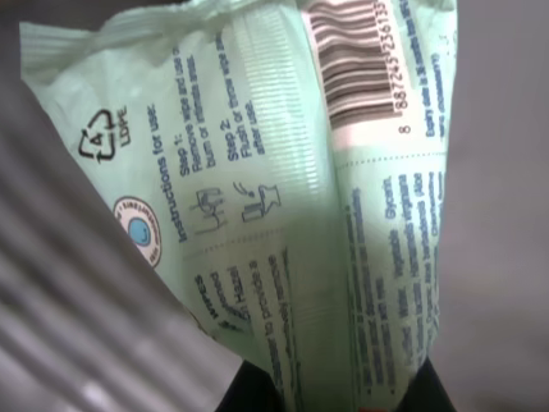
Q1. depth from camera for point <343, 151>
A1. 6.7 cm

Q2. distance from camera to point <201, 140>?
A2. 7.2 cm

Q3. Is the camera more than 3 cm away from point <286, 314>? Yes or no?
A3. Yes

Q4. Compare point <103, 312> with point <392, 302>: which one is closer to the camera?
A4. Point <392, 302>

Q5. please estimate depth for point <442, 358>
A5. 17.1 cm

